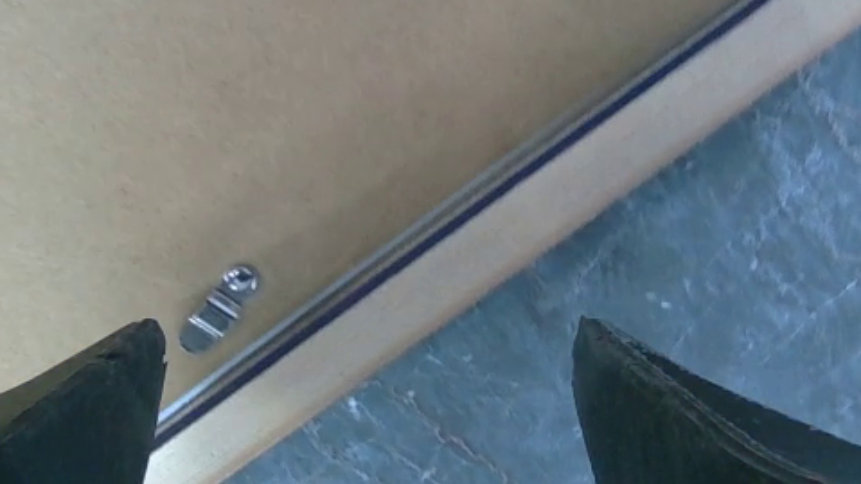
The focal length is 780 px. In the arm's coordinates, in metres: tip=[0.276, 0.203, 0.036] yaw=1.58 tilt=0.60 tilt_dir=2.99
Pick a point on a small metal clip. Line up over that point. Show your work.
Small metal clip: at (220, 310)
Where the gripper would land: (361, 316)
Error right in the picture: about -0.029 m
Error up in the picture: about -0.001 m
Picture right, in the arm's axes = (cos(yaw), sin(yaw)) = (cos(1.58), sin(1.58)) = (-0.009, 1.000)
Picture up, in the arm's axes = (-sin(yaw), cos(yaw)) = (-1.000, -0.009)
Move = error right * picture right + error up * picture up = -0.029 * (-0.009, 1.000) + (-0.001) * (-1.000, -0.009) = (0.001, -0.029) m
Goal = tip + move = (0.276, 0.203) + (0.001, -0.029) = (0.277, 0.174) m
Distance to move = sqrt(0.001^2 + (-0.029)^2) = 0.029 m
Lined up before the move (within 0.02 m)? 0.029 >= 0.02, so no
